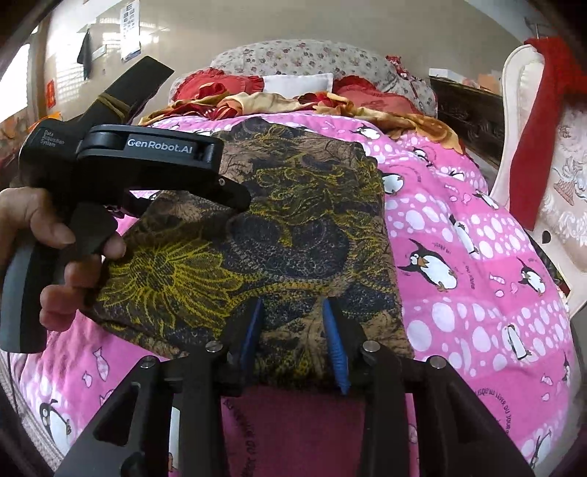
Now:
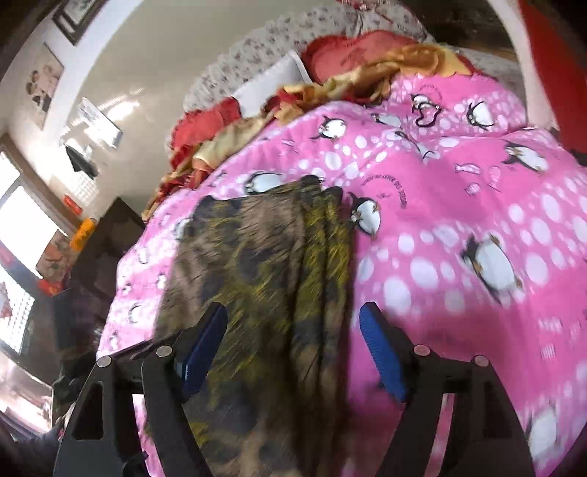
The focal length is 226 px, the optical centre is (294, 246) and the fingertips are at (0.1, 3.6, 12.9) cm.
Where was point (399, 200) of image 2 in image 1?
[416, 179]
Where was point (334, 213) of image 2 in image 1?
[375, 168]
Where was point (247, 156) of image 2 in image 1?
[291, 117]
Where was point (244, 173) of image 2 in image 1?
[292, 123]
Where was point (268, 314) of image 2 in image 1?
[340, 191]
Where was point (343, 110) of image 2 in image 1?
[377, 128]
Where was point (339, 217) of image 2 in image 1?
[377, 172]
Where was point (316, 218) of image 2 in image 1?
[364, 165]
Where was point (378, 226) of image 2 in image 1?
[399, 187]
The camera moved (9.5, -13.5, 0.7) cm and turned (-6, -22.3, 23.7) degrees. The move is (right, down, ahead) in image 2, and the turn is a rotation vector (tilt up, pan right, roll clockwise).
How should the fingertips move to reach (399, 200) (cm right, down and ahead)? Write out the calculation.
Same point in image 1: (416, 179)
Lens distortion: too large to triangulate
Estimated depth ≈ 14.9 cm
Right of the camera ≈ 7.6 cm
Down from the camera ≈ -3.3 cm
Offset = (right, down, depth) − fingertips = (7.6, -3.3, 14.9) − (0.1, 3.6, 12.9) = (7.5, -6.9, 2.0) cm
Is that point where the fingertips would close? no
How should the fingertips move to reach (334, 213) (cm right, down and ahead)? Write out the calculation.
Same point in image 1: (375, 168)
Lens distortion: too large to triangulate
Estimated depth ≈ 17.7 cm
Right of the camera = (x − centre x) × depth / focal length = (334 − 294) × 17.7 / 226 = 3.1 cm
Down from the camera = (y − centre y) × depth / focal length = (213 − 246) × 17.7 / 226 = -2.6 cm
Offset = (right, down, depth) − fingertips = (3.1, -2.6, 17.7) − (0.1, 3.6, 12.9) = (3.0, -6.2, 4.8) cm
Is that point where the fingertips would close? no
